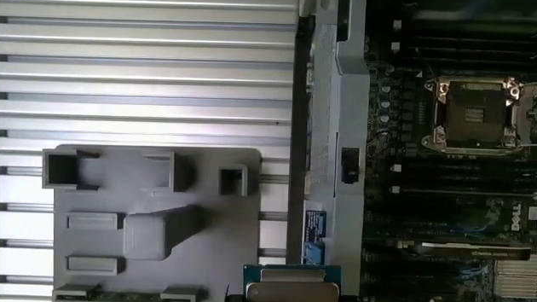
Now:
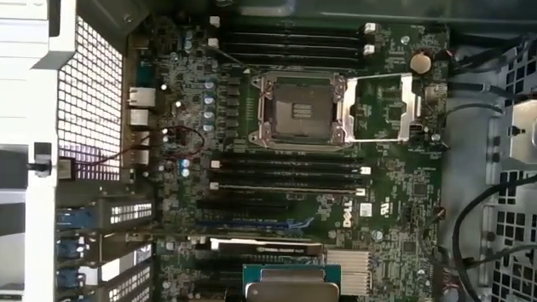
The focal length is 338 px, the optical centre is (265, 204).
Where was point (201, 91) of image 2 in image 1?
[374, 95]
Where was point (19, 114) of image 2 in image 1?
[176, 116]
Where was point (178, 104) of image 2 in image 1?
hidden
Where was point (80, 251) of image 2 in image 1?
hidden
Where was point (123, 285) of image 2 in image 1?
hidden
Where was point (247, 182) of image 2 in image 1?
[420, 186]
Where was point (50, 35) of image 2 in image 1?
[339, 39]
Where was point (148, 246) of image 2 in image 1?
hidden
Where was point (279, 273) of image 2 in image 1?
moved
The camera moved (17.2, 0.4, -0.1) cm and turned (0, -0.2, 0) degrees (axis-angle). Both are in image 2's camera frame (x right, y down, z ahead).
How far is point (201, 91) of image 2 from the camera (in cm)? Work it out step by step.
In image 1: (374, 95)
Lens distortion: small
Without the rotation = (374, 95) rotated by (0, 0.2, 0) degrees = (375, 95)
Disparity in x = 375 - 201 = 174 px
Pixels from centre = 375 - 265 = 110 px
Depth = (focal length * move right - pixels from centre * move ahead) / disparity = (338 * 17.2 - 110 * (-0.1)) / 174 = (5813.6 - (-11)) / 174 = 5824.6 / 174 = 33.5 cm
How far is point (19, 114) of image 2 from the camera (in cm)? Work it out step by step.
In image 1: (176, 116)
Lens distortion: small
Without the rotation = (176, 116) rotated by (0, 0.2, 0) degrees = (177, 116)
Disparity in x = 177 - 19 = 158 px
Pixels from centre = 177 - 265 = -88 px
Depth = (focal length * move right - pixels from centre * move ahead) / disparity = (338 * 17.2 - (-88) * (-0.1)) / 158 = (5813.6 - 8.8) / 158 = 5804.8 / 158 = 36.7 cm
